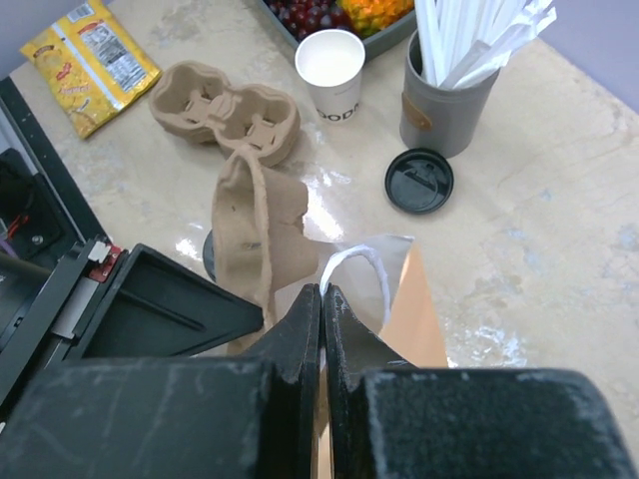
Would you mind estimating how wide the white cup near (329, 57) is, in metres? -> about 0.078 metres
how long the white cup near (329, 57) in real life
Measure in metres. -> about 0.114 metres
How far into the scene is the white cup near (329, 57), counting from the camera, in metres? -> about 0.520 metres
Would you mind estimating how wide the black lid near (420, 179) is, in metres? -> about 0.091 metres
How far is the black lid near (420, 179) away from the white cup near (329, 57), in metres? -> about 0.204 metres
